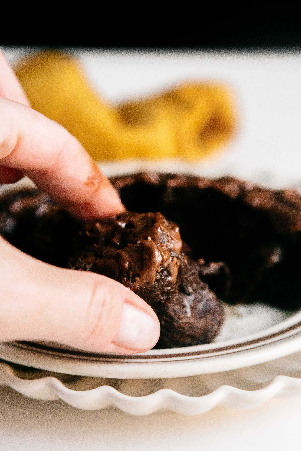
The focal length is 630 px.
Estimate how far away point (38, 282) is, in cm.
16.4
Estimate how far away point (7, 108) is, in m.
0.175
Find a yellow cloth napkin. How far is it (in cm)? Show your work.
Position in the image: (132, 121)
Endpoints: (22, 85), (229, 135)
Size in pixels = sqrt((229 - 22)^2 + (135 - 85)^2) = 213 px
Actual size: about 12.7 cm
Depth = focal length * actual size / size in pixels = 630 * 12.7 / 213 = 37.6 cm
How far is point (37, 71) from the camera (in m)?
0.375
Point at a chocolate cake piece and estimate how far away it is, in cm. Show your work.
Position in the image: (152, 274)
Endpoints: (97, 221), (217, 333)
Size in pixels = sqrt((217 - 97)^2 + (333 - 221)^2) = 164 px
Actual size: about 5.2 cm
Depth = focal length * actual size / size in pixels = 630 * 5.2 / 164 = 20.0 cm
